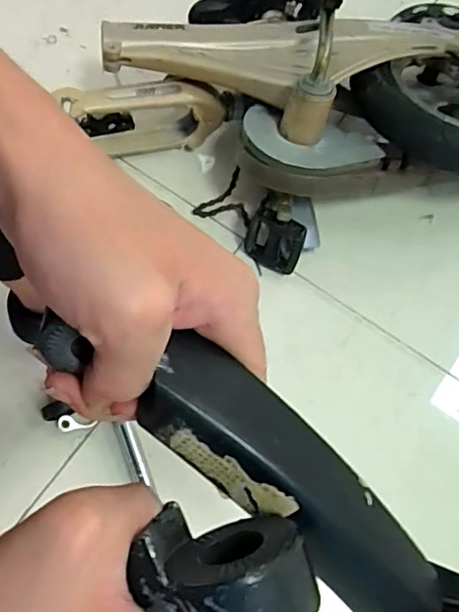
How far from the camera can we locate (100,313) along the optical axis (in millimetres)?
146

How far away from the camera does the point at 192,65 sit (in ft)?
2.17

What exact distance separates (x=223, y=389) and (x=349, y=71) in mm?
566

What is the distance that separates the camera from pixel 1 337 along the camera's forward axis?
66.1cm

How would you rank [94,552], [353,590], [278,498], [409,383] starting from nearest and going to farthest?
[94,552]
[278,498]
[353,590]
[409,383]

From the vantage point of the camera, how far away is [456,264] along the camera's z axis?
0.76 meters

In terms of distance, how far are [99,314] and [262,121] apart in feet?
1.88

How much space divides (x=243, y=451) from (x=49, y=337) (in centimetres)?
7.4

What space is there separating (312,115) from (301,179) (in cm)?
7.1

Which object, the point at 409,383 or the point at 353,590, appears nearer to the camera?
the point at 353,590

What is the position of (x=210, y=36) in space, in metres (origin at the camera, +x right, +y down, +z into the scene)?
(-0.025, -0.334, 0.683)

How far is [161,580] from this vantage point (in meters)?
0.16

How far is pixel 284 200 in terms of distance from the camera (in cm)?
65.5

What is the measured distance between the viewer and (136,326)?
0.484 feet

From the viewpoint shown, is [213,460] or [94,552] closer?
[94,552]

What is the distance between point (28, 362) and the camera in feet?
2.14

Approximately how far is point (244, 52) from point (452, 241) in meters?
0.37

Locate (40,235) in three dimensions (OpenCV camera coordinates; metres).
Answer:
(-0.054, -0.020, 0.150)

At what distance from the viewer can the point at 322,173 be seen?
2.049ft

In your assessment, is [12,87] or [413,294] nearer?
[12,87]

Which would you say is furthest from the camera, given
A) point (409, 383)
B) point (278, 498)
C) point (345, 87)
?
point (345, 87)

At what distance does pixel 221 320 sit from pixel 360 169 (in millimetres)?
539

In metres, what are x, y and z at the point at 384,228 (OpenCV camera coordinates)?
(0.203, -0.102, 0.760)
